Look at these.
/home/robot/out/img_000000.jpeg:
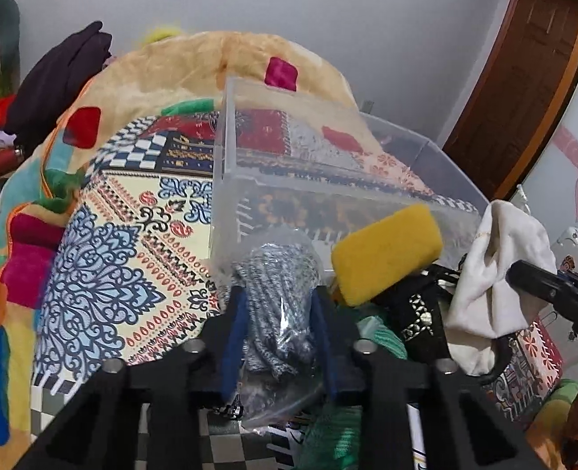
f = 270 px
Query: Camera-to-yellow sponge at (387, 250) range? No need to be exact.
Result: around 14cm
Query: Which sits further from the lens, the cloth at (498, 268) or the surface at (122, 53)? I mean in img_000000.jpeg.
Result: the surface at (122, 53)
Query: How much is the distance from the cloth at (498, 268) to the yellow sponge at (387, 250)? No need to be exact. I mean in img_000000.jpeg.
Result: around 8cm
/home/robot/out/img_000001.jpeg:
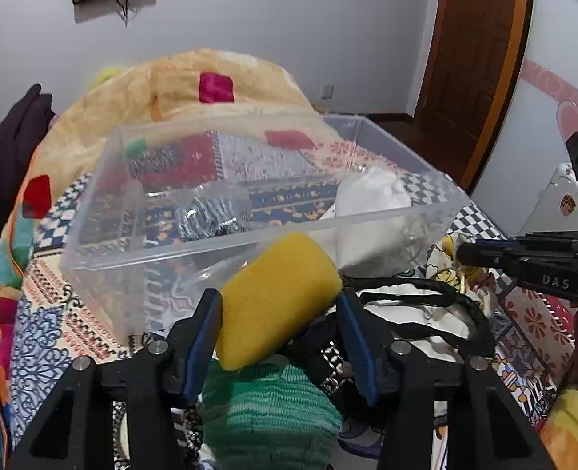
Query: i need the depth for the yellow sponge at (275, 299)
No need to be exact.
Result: around 11cm
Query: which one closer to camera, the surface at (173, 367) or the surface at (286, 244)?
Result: the surface at (173, 367)
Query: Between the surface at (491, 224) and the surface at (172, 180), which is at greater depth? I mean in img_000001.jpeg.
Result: the surface at (491, 224)
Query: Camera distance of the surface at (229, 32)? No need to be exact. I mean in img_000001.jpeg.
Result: around 110cm
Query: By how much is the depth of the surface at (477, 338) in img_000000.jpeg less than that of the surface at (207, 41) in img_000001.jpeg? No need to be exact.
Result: 95cm
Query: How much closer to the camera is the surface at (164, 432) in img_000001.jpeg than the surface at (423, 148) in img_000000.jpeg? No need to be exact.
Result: 26cm
